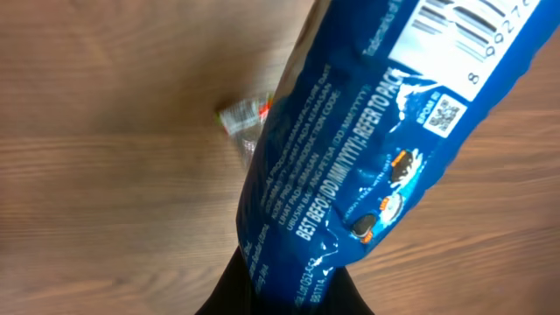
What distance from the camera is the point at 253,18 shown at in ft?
0.866

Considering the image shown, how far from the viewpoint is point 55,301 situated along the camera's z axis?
12.29 inches

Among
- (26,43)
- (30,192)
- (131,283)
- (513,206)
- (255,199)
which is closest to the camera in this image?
(255,199)

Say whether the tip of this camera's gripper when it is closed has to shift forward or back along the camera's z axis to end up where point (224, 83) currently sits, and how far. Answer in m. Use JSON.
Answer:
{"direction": "forward", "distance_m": 0.181}

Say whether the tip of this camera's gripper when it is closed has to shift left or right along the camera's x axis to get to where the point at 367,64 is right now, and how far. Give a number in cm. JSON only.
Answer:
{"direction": "right", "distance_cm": 1.7}

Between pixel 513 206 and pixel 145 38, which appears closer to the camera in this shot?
pixel 145 38

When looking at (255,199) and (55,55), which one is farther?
(55,55)

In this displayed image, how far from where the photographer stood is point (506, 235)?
38.4 cm

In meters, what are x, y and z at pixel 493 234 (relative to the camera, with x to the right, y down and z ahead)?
(0.286, 0.102, 0.380)

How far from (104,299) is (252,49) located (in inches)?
12.63

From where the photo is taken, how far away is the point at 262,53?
274 millimetres

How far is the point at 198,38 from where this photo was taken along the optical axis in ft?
0.857

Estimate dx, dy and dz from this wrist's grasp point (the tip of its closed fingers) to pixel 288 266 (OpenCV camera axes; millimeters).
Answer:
(2, -11, -35)

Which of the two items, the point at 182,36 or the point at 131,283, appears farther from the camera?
the point at 131,283

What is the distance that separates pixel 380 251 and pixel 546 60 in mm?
292

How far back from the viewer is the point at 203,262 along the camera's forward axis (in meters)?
0.326

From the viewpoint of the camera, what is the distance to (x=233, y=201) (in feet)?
1.019

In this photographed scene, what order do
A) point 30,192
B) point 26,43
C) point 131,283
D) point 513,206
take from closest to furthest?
point 26,43
point 30,192
point 131,283
point 513,206

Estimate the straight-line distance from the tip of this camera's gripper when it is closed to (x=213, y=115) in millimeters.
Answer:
213

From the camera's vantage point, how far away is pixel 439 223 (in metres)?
0.361

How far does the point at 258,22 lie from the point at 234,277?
9.93 inches

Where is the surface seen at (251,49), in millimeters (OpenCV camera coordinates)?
(-28, -104, 271)

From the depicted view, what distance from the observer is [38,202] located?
0.919ft

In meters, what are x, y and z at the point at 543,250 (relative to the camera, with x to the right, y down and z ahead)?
(0.376, 0.132, 0.403)

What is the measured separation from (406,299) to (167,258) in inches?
12.60

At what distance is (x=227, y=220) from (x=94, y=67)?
0.647 feet
